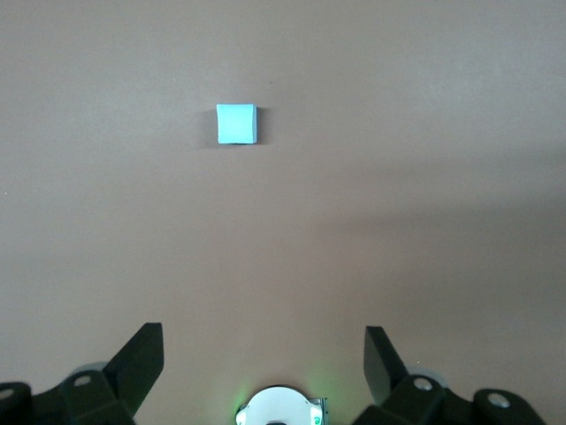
[request] What gripper opening do I need for the sky-blue block at <236, 119>?
[reply] 2.4 inches
[request] Could you estimate how far the sky-blue block at <236, 119> is from the camera?
[reply] 21.6 inches
